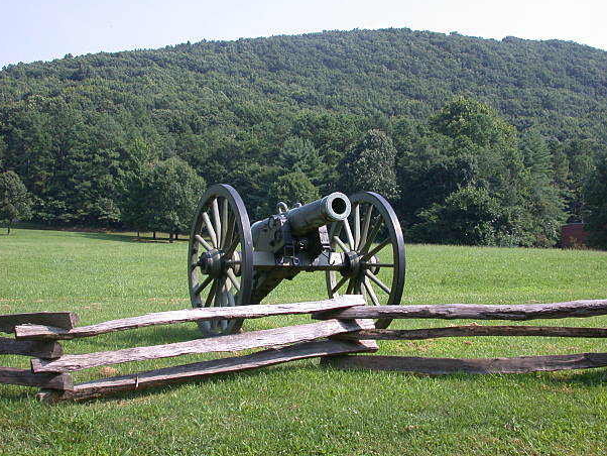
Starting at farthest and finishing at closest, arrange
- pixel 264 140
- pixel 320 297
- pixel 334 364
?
1. pixel 264 140
2. pixel 320 297
3. pixel 334 364

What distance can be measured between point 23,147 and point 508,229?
5629 centimetres

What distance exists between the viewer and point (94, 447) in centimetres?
477

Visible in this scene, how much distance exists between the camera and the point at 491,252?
30.4m

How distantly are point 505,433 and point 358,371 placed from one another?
2.13m

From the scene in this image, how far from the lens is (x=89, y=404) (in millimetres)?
5710

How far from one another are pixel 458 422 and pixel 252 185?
66.4 metres

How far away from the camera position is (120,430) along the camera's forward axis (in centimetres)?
506

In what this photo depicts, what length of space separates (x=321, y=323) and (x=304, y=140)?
71.5 metres

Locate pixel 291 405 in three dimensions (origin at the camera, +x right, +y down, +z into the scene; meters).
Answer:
(-0.10, 1.51, 5.65)

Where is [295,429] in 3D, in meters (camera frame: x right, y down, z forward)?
(-0.06, 1.53, 5.04)

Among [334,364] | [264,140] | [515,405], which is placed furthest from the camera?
[264,140]

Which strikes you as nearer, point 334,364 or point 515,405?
point 515,405

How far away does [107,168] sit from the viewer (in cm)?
7374

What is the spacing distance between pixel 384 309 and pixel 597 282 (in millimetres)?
15011

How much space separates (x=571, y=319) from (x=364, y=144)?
176 ft

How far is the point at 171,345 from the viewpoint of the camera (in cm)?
597

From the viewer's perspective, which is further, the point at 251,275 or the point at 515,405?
the point at 251,275

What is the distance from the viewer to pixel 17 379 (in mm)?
5822

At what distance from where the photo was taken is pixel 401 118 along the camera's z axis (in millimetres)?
79276

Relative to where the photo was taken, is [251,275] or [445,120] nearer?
[251,275]

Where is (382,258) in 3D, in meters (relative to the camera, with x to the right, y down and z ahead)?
(3.30, 1.28, 27.73)

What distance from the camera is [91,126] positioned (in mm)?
79539
